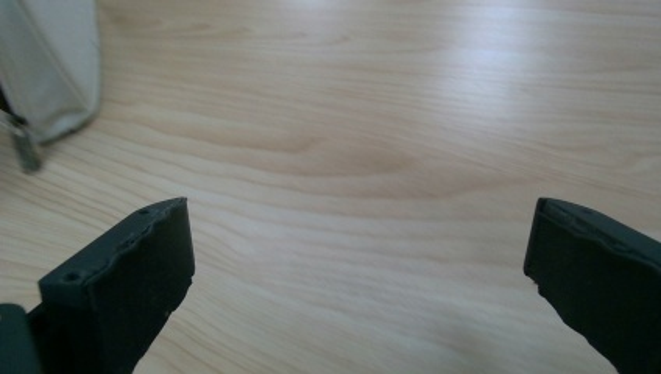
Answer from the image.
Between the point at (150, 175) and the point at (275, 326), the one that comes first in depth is the point at (275, 326).
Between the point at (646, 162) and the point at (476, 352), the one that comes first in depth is the point at (476, 352).
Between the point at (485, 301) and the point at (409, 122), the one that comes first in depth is the point at (485, 301).
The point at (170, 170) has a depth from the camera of 18.8 cm.
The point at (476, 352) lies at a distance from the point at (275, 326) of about 7.5 cm.
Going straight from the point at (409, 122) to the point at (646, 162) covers 11.0 cm.
